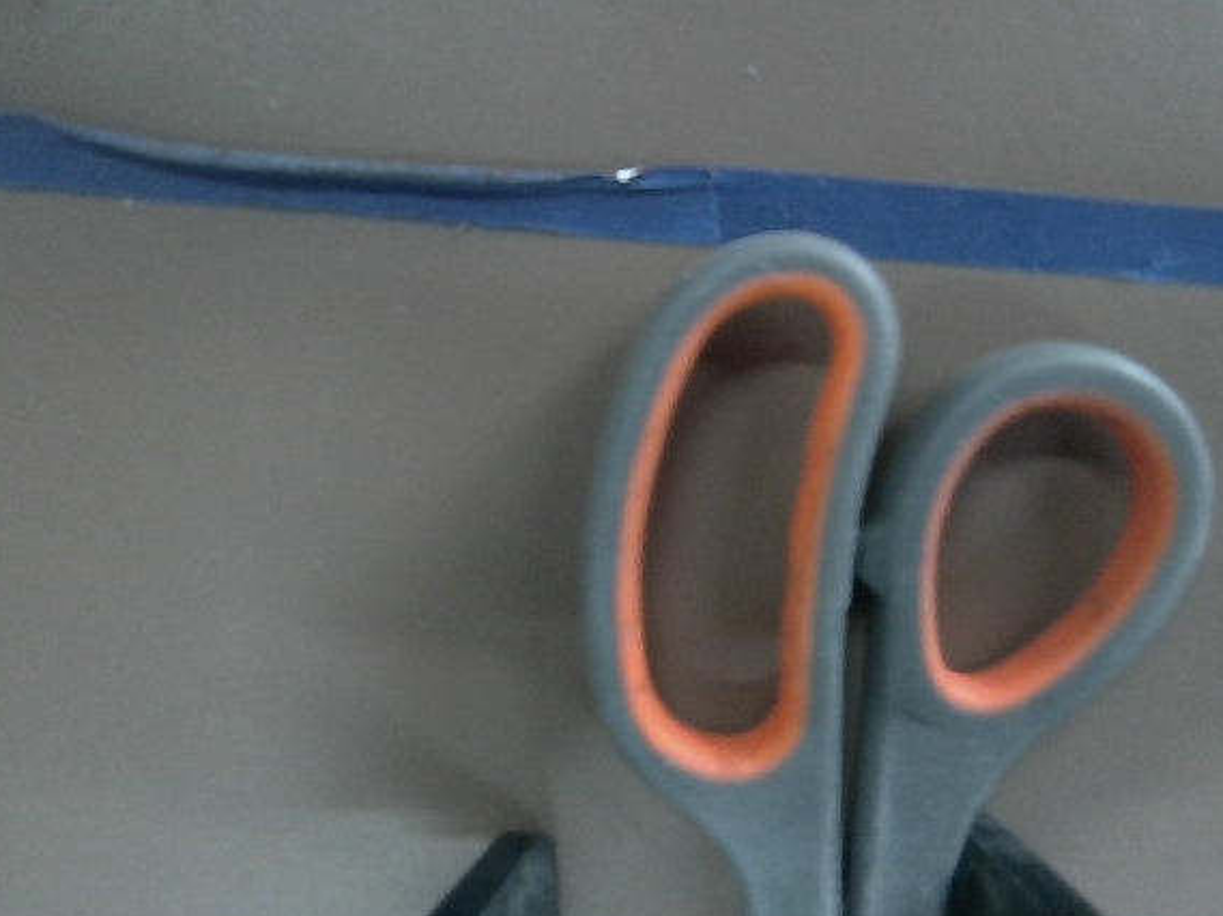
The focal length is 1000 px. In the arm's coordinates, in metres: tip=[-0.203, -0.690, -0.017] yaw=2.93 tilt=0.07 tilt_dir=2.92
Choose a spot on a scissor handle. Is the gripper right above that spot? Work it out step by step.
Scissor handle: pixel (759, 785)
Going straight down, the gripper lands at: (740, 857)
Gap right in the image ≈ 0.000 m
Gap up in the image ≈ 0.022 m
Image right, in the arm's axes = (cos(yaw), sin(yaw)) = (cos(2.93), sin(2.93)) = (-0.978, 0.210)
Image up, in the arm's axes = (-sin(yaw), cos(yaw)) = (-0.210, -0.978)
Move = gap right · image right + gap up · image up = 0.000 · (-0.978, 0.210) + 0.022 · (-0.210, -0.978) = (-0.005, -0.022) m
Goal = tip + move = (-0.203, -0.690) + (-0.005, -0.022) = (-0.208, -0.712) m
Distance to move = √((-0.005)² + (-0.022)²) = 0.023 m
Lined up (within 0.02 m)? 0.023 ≥ 0.02, so no
